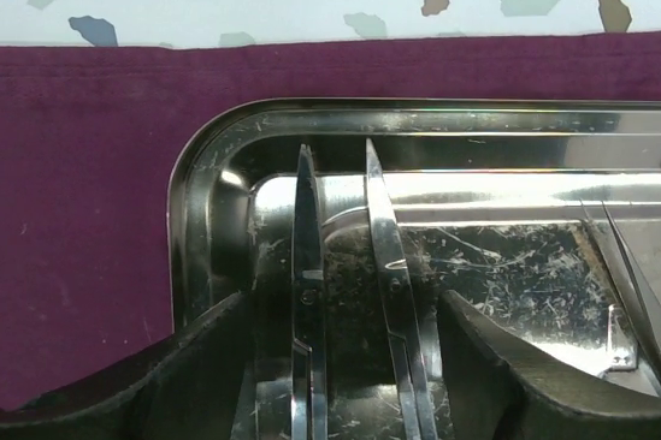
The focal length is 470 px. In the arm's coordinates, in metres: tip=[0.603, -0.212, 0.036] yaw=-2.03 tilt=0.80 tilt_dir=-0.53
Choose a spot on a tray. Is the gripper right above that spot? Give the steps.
Tray: pixel (493, 180)
Where the gripper would land: (344, 292)
Gap right in the image ≈ 0.049 m
Gap up in the image ≈ 0.038 m
Image right, in the arm's axes = (cos(yaw), sin(yaw)) = (cos(-2.03), sin(-2.03)) = (-0.443, -0.896)
Image up, in the arm's axes = (-sin(yaw), cos(yaw)) = (0.896, -0.443)
Move = gap right · image right + gap up · image up = 0.049 · (-0.443, -0.896) + 0.038 · (0.896, -0.443) = (0.012, -0.061) m
Goal = tip + move = (0.603, -0.212) + (0.012, -0.061) = (0.615, -0.273) m
Length of the move = √(0.012² + (-0.061)²) = 0.062 m
Lined up (within 0.02 m)? 0.062 ≥ 0.02, so no
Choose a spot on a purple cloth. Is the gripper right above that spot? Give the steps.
Purple cloth: pixel (87, 126)
Where the gripper would land: (344, 292)
Gap right in the image ≈ -0.082 m
Gap up in the image ≈ 0.054 m
Image right, in the arm's axes = (cos(yaw), sin(yaw)) = (cos(-2.03), sin(-2.03)) = (-0.443, -0.896)
Image up, in the arm's axes = (-sin(yaw), cos(yaw)) = (0.896, -0.443)
Move = gap right · image right + gap up · image up = -0.082 · (-0.443, -0.896) + 0.054 · (0.896, -0.443) = (0.085, 0.050) m
Goal = tip + move = (0.603, -0.212) + (0.085, 0.050) = (0.688, -0.162) m
Length of the move = √(0.085² + 0.050²) = 0.099 m
Lined up (within 0.02 m)? 0.099 ≥ 0.02, so no
